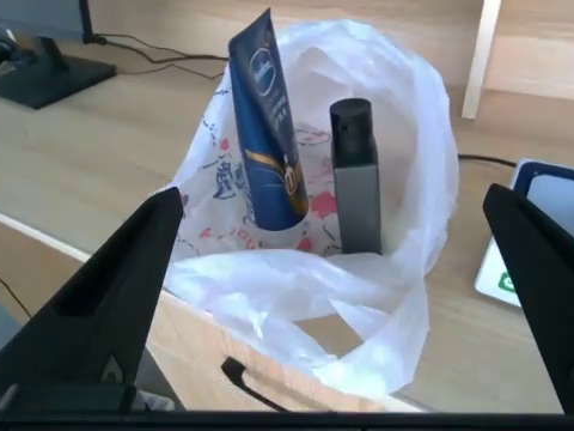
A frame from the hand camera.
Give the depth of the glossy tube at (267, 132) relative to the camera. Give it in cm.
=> Roughly 26.1 cm
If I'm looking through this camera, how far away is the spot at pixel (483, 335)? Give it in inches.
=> Roughly 10.1 in
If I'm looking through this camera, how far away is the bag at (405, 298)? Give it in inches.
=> Roughly 8.3 in
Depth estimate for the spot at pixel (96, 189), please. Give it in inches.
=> Roughly 17.8 in
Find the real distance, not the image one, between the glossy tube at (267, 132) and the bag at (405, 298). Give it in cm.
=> Roughly 13.7 cm
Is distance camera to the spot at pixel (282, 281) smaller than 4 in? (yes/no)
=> No
